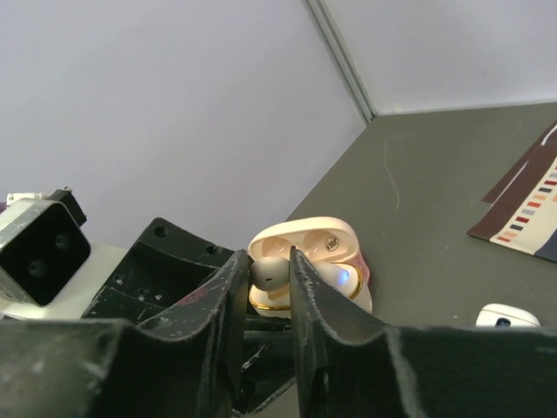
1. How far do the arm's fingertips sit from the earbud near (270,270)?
0.5 cm
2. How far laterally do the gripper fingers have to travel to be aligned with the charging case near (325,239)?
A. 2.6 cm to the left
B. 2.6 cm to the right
B
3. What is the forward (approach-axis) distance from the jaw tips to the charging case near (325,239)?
1.0 cm
